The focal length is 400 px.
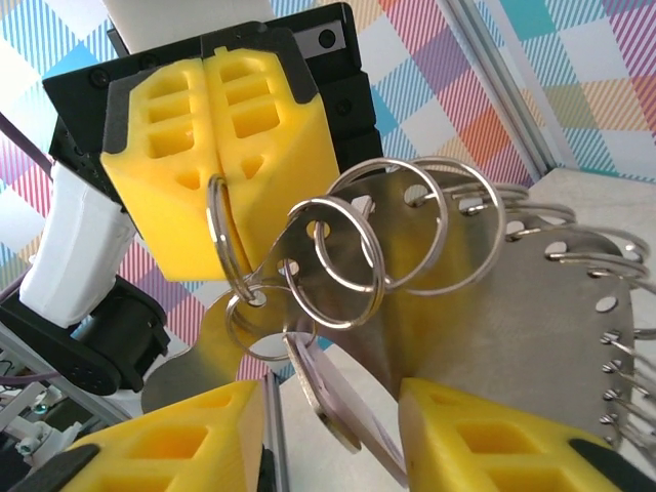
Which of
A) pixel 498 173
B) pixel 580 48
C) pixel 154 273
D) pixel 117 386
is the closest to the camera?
pixel 117 386

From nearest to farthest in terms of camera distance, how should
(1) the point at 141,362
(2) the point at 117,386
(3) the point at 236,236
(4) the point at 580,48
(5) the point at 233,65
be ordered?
(3) the point at 236,236 → (5) the point at 233,65 → (2) the point at 117,386 → (1) the point at 141,362 → (4) the point at 580,48

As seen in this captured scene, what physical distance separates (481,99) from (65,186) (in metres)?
0.751

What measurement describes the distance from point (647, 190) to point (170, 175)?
2.389 feet

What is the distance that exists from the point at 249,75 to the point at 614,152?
74.5 centimetres

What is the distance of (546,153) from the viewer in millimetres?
812

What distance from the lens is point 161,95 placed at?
0.105m

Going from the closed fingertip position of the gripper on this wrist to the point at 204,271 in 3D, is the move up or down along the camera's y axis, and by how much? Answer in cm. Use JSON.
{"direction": "up", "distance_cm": 3.0}

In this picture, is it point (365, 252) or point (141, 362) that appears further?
point (141, 362)

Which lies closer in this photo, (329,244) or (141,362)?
(329,244)

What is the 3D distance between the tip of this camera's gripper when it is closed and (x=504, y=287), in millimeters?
51

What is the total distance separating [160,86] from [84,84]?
1.56 inches

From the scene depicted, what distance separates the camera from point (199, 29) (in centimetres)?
17.7

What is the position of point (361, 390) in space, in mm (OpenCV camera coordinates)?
(63, 235, 661)

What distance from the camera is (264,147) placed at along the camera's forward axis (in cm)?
8.4

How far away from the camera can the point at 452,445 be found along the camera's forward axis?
6.2cm

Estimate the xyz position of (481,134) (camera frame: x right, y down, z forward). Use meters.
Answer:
(0.318, -0.227, 0.807)

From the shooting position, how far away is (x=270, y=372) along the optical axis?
88.3 cm

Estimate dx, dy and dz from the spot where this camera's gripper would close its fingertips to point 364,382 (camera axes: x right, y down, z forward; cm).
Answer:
(6.7, 19.0, 57.6)

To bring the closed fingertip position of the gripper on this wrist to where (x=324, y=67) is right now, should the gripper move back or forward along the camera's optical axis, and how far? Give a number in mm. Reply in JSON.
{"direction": "forward", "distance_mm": 54}

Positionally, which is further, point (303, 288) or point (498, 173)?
point (498, 173)

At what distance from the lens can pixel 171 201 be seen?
7.9 cm

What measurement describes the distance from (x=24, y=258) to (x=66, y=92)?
2.502 ft

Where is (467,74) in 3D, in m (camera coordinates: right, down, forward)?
(0.277, -0.331, 0.765)

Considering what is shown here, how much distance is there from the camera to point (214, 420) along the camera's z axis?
71 mm

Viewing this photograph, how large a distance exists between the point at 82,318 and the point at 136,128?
34.2cm

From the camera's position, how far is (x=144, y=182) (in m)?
0.082
